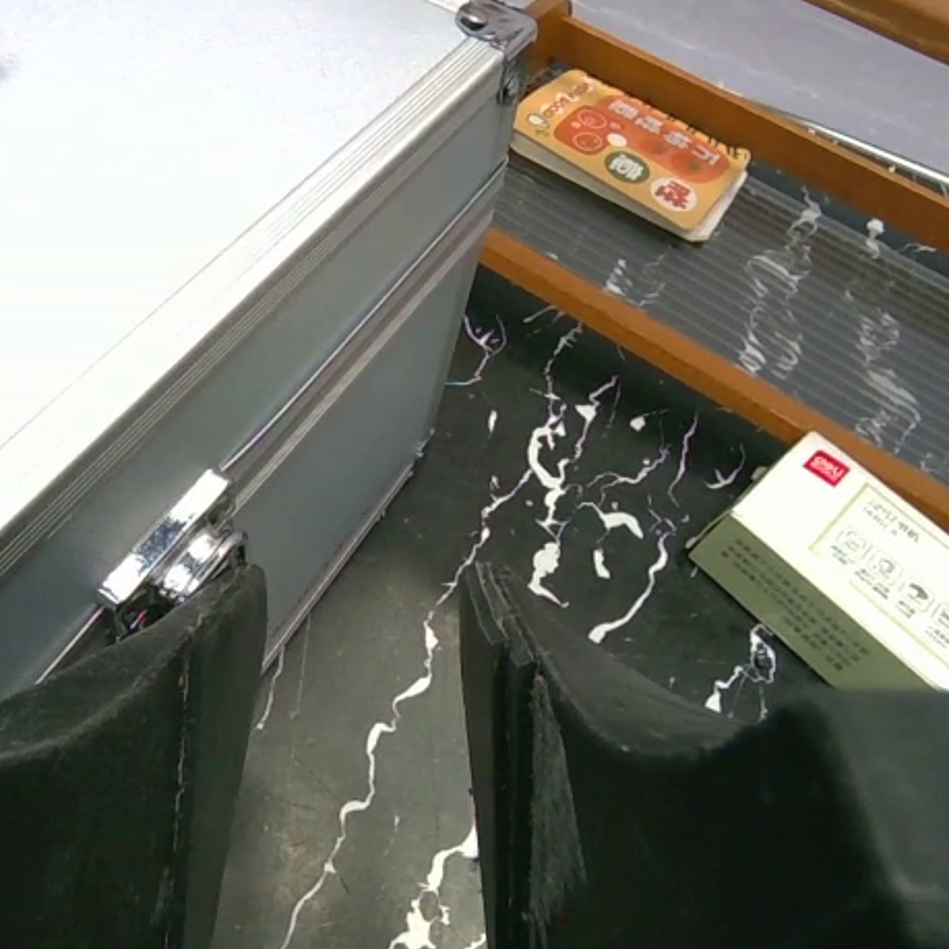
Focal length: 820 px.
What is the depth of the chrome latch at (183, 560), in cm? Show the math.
Physical span ≈ 2.9 cm
Opposite edges: (114, 634), (233, 508)
Span in pixels = √((233 − 114)² + (634 − 508)²) = 173 px
Depth = focal length × physical span / span in pixels = 820 × 2.9 / 173 = 13.7 cm
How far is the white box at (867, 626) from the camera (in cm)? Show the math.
Physical span ≈ 6.3 cm
Opposite edges: (827, 678), (942, 531)
Span in pixels = √((942 − 827)² + (678 − 531)²) = 187 px
Depth = focal length × physical span / span in pixels = 820 × 6.3 / 187 = 27.6 cm
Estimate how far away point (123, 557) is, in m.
0.129
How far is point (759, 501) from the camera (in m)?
0.267
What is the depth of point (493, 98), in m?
0.167
